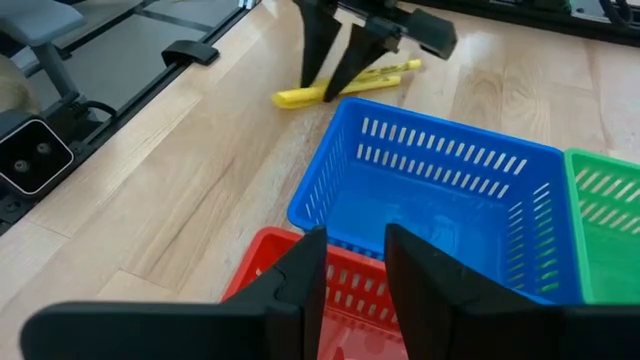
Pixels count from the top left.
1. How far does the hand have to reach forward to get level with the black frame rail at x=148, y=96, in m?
0.230 meters
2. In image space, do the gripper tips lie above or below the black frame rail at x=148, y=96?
below
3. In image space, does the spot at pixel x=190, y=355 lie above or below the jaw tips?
below
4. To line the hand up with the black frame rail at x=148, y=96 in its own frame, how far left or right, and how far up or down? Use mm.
left: 182 millimeters / up: 23 millimeters
